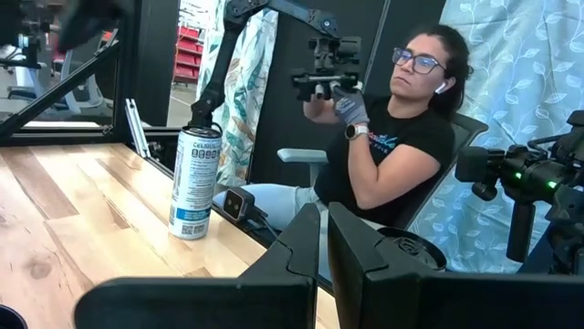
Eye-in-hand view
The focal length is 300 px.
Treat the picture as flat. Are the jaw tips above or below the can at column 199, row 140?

below

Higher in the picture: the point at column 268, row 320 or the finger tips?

the finger tips

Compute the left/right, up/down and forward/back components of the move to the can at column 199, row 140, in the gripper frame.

left 0.137m / down 0.045m / forward 0.284m

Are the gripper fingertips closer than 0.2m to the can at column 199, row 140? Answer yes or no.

no

